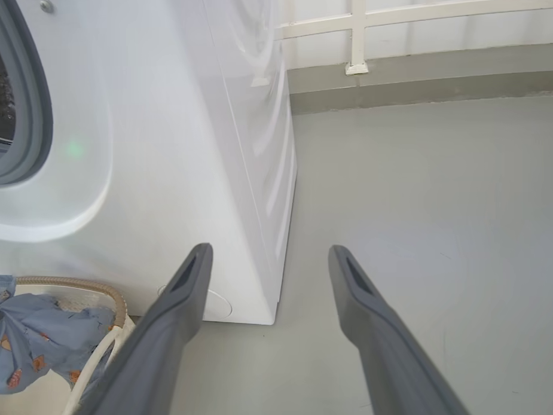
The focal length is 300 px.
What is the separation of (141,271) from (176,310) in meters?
0.335

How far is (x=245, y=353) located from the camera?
42.9 centimetres

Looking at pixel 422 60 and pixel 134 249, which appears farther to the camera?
pixel 422 60

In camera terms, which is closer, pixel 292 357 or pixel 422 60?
pixel 292 357

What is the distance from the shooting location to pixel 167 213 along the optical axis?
0.280 meters

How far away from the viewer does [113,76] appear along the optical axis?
0.191m

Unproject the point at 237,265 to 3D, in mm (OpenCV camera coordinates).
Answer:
(-44, 65, 327)

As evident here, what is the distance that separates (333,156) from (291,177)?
0.192 metres

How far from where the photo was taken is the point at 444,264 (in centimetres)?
49.1

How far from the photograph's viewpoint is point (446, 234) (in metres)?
0.530

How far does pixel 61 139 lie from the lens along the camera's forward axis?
0.843 ft

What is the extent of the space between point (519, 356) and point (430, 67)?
0.806 metres

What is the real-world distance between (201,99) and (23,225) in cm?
33.3

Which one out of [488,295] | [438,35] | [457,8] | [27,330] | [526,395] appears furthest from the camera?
[438,35]

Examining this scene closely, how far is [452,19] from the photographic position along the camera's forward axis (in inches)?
34.27

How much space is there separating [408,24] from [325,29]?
27.1cm

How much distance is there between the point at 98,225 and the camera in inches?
12.08

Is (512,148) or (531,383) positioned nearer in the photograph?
(531,383)

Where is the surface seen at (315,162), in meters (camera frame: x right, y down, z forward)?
(0.101, -0.115, 0.746)

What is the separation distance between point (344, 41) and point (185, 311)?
40.42 inches

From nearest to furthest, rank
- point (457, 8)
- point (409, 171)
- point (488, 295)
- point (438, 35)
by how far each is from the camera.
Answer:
point (488, 295), point (409, 171), point (457, 8), point (438, 35)

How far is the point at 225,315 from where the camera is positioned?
1.389 feet

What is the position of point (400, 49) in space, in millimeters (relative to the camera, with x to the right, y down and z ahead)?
(402, -512, 946)
